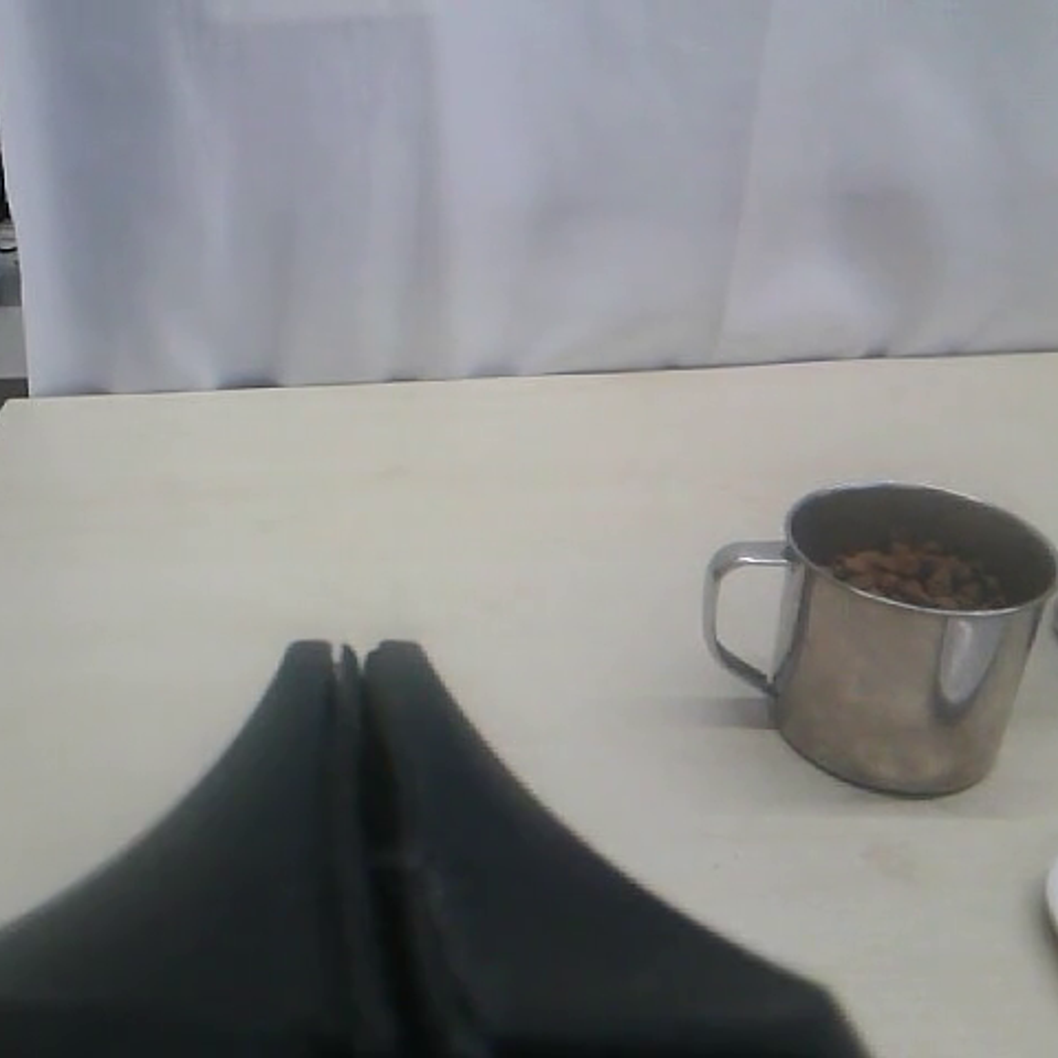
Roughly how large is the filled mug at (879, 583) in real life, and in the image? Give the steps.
Physical size ≈ 10.9 cm
Opposite edges: (817, 765), (913, 486)
Size in the image = √((913 − 817)² + (765 − 486)²) = 295 px
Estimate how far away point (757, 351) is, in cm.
68.8
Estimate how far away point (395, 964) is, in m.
0.076
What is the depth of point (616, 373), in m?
0.696
